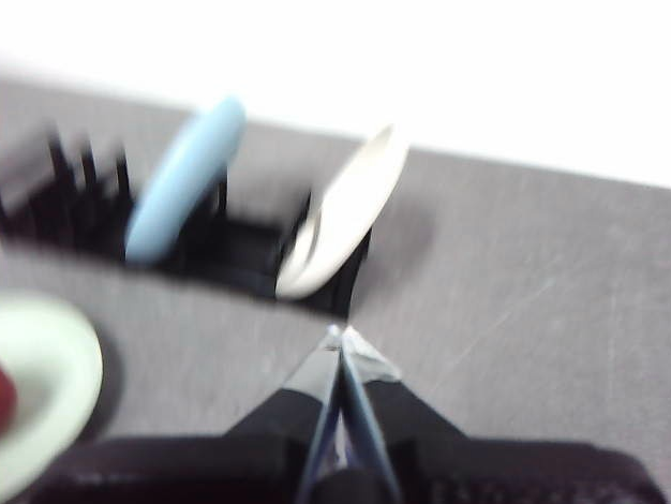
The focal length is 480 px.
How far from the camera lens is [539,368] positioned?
18.26 inches

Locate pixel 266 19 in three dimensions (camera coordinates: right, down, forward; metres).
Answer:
(-0.106, -0.357, 0.747)

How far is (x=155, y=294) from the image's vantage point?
0.509 meters

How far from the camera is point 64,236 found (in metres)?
0.530

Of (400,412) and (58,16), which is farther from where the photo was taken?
(58,16)

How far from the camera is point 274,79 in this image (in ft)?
2.626

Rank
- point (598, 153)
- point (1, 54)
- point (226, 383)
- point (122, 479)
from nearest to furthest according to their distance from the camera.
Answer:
point (122, 479)
point (226, 383)
point (598, 153)
point (1, 54)

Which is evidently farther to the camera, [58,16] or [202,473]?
[58,16]

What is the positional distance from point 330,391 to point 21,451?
14.82 inches

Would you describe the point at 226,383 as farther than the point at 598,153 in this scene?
No

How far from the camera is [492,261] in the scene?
0.581 m

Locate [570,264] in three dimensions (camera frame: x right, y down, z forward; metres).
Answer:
(0.285, 0.015, 0.585)

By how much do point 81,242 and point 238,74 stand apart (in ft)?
1.374

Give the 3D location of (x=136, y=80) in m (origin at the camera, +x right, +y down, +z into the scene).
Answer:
(-0.352, -0.303, 0.864)

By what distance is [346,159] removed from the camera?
0.741 m

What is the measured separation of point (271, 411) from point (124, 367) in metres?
0.403

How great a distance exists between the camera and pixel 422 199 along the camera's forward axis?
671mm

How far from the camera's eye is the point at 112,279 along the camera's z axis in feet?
1.709

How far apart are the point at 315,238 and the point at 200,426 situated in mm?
236

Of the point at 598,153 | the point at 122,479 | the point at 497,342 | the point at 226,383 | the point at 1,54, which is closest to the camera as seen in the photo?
the point at 122,479

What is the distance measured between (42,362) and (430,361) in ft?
1.145

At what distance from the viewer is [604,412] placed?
16.95 inches

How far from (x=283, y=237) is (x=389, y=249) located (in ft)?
0.512
